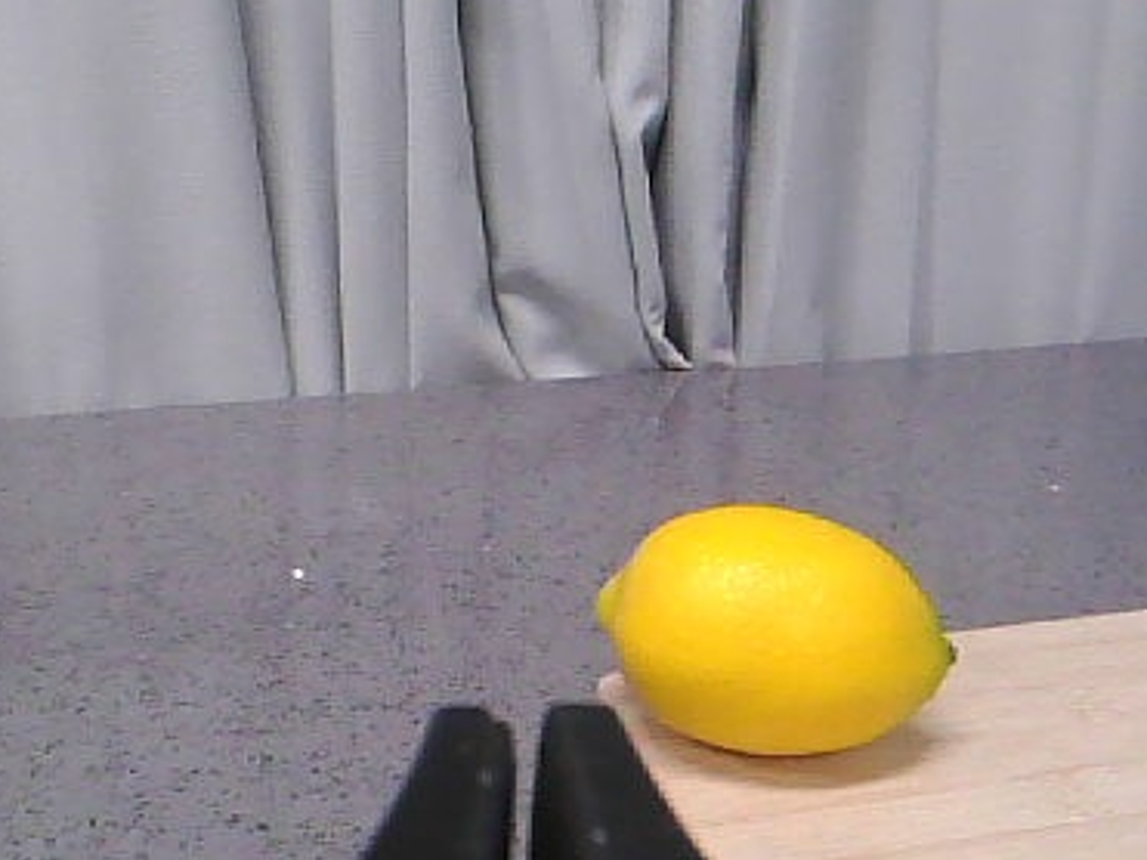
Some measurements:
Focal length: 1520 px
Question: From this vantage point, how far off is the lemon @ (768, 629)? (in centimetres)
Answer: It's about 37.6 centimetres away.

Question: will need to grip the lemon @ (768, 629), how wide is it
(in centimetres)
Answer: 8.5 centimetres wide.

